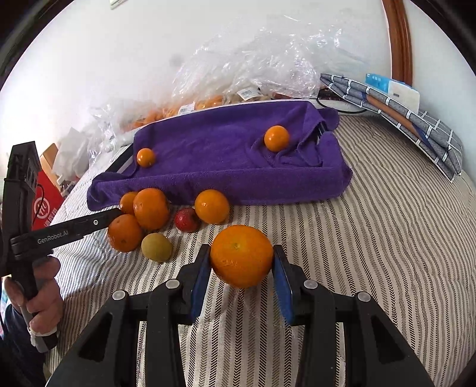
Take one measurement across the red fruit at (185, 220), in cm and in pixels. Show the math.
Real size ≈ 2.4 cm
Endpoints: (180, 209), (192, 232)
Apparent size = √((192 - 180)² + (232 - 209)²) = 26 px
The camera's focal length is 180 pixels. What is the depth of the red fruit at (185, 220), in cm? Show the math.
Distance = focal length × real size / apparent size = 180 × 2.4 / 26 = 16.6 cm
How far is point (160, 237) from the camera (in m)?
0.15
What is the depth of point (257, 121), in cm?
29.3
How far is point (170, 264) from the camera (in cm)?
14.7
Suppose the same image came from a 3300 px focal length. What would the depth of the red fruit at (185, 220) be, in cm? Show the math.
Distance = focal length × real size / apparent size = 3300 × 2.4 / 26 = 304.6 cm
